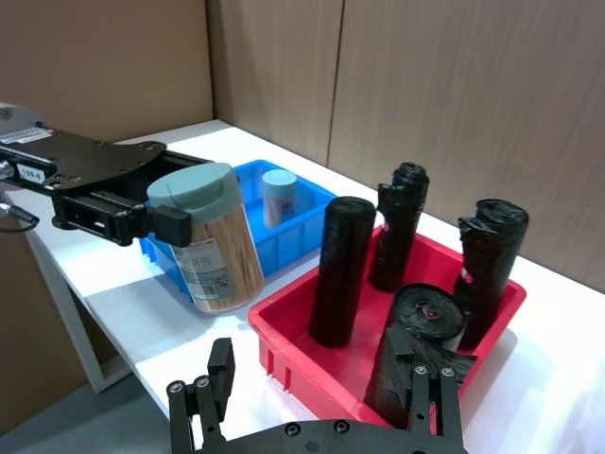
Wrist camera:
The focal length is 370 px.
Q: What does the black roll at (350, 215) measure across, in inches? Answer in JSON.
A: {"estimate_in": 1.5}
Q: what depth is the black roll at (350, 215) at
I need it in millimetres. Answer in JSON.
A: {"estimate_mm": 311}
